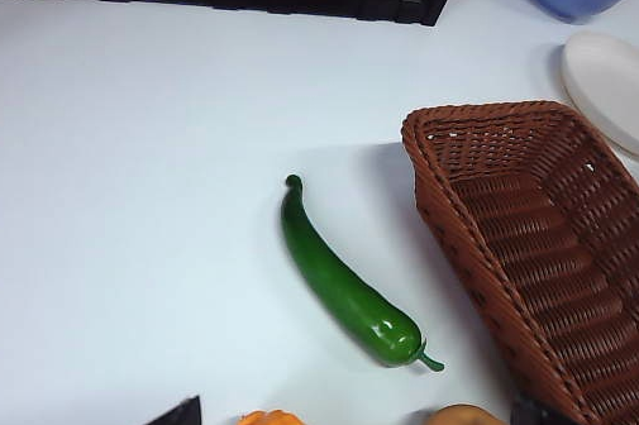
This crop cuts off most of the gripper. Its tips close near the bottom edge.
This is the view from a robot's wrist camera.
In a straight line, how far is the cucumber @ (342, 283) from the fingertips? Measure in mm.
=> It's 230mm.
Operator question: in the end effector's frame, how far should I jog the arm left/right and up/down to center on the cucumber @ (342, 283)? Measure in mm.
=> Move 10mm to the left and 45mm down.
